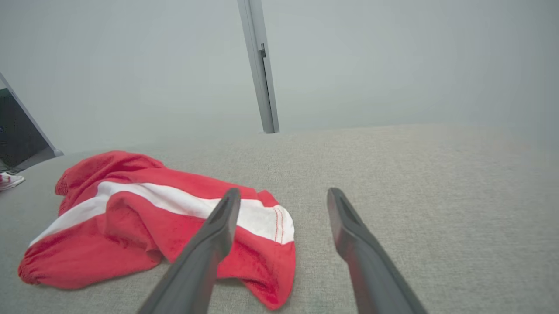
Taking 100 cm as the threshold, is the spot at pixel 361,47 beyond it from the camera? no
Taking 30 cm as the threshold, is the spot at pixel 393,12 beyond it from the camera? yes
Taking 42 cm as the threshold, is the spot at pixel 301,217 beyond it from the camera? no
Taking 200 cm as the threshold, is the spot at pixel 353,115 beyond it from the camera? no
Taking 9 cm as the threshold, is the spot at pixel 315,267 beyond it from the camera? yes
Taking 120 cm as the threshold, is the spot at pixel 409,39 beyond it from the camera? no
